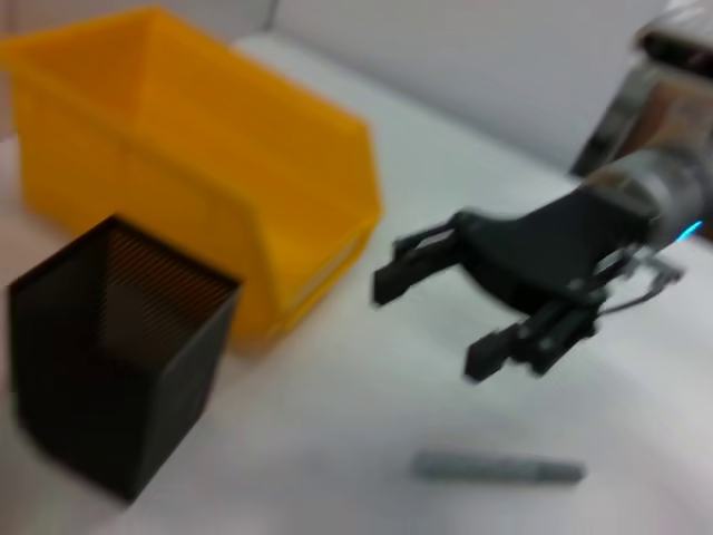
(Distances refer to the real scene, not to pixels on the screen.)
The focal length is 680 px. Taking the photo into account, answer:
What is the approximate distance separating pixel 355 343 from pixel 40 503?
8.31 inches

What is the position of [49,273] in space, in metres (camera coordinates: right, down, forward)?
(-0.129, 0.001, 0.295)

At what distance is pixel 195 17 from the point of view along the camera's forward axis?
67.1 cm

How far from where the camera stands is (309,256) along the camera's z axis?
50.5 centimetres

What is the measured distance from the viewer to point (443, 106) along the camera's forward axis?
2.644ft

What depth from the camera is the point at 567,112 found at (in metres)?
0.764

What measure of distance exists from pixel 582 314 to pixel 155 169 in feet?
0.757

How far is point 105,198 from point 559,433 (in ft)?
1.066

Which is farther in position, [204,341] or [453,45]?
[453,45]

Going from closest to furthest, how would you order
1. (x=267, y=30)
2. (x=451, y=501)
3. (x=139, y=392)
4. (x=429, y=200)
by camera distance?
(x=139, y=392) < (x=451, y=501) < (x=429, y=200) < (x=267, y=30)

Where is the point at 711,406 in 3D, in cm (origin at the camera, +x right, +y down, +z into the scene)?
(27.7, 10.4, 52.6)

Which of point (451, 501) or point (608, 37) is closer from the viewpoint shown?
point (451, 501)

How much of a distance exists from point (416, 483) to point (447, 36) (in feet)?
1.774

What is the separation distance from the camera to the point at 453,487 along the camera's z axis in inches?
15.47

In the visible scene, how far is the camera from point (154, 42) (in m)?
0.487

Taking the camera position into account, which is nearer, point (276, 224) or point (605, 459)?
point (605, 459)

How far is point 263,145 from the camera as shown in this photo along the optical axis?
0.485 metres

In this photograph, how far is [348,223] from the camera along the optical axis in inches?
18.94

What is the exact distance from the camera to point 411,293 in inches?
20.38

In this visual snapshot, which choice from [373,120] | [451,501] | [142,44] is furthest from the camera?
[373,120]

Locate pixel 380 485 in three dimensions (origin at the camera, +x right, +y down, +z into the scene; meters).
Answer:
(0.017, 0.120, 0.380)

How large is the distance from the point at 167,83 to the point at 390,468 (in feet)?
1.023

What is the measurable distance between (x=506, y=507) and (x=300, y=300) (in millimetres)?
171
